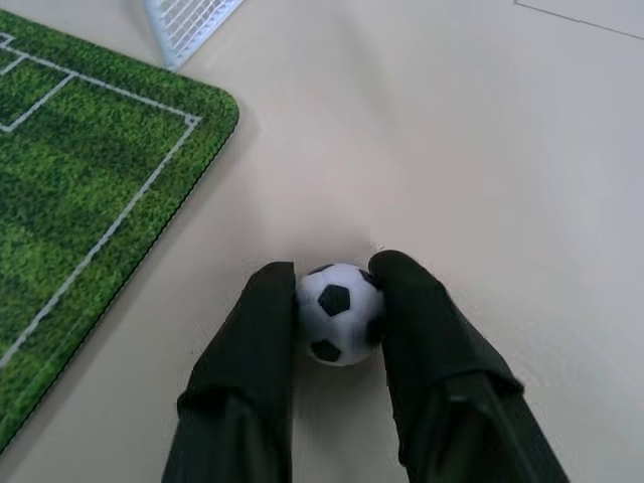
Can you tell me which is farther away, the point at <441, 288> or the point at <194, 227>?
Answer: The point at <194, 227>
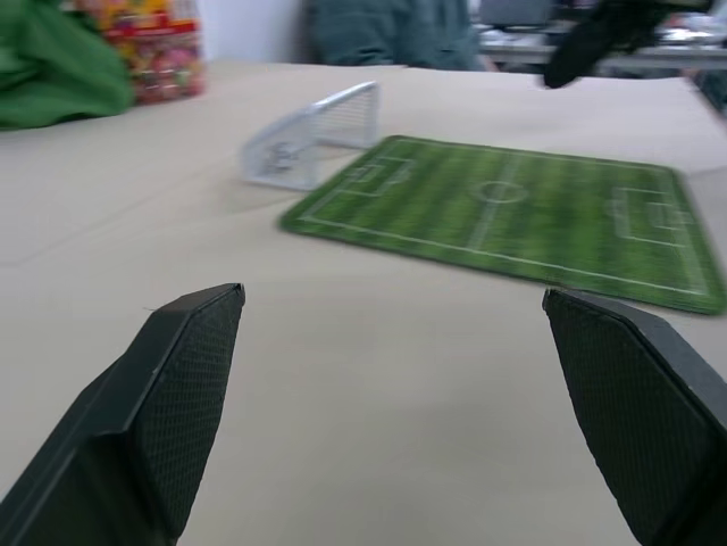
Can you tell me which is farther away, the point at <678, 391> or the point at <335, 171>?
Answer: The point at <335, 171>
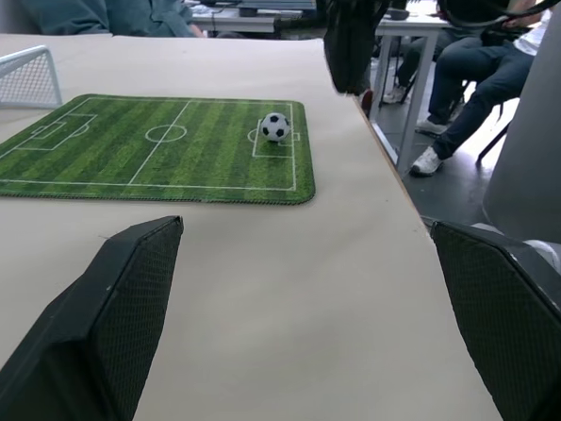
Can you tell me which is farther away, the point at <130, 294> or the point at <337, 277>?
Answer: The point at <337, 277>
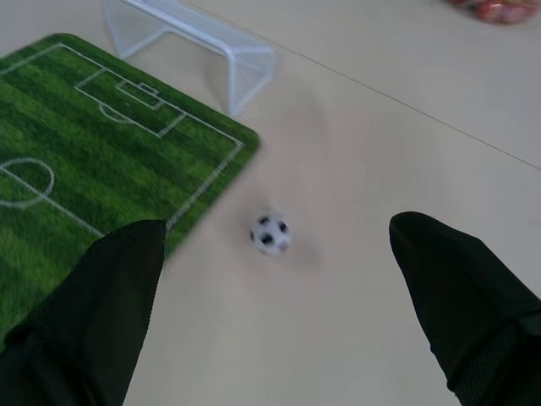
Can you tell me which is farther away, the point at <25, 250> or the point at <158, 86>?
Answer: The point at <158, 86>
